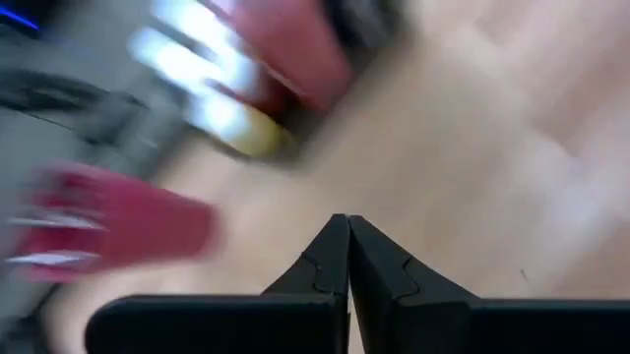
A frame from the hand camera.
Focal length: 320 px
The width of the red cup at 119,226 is 73 millimeters.
